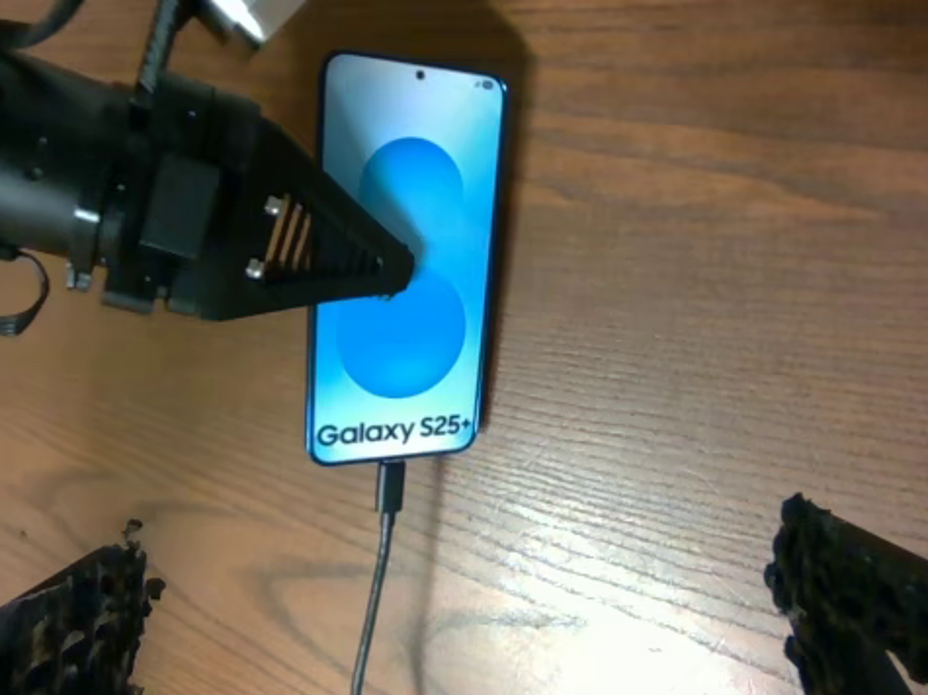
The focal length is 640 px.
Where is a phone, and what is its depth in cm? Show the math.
Position in the image: (409, 149)
Opposite edges: (396, 457), (415, 63)
Apparent size = √((415 − 396)² + (457 − 63)²) = 394 px
True size ≈ 15.9 cm
Depth = focal length × true size ÷ apparent size = 640 × 15.9 ÷ 394 = 25.8 cm
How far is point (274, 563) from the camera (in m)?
0.35
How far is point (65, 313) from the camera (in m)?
0.42
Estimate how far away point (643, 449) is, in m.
0.26
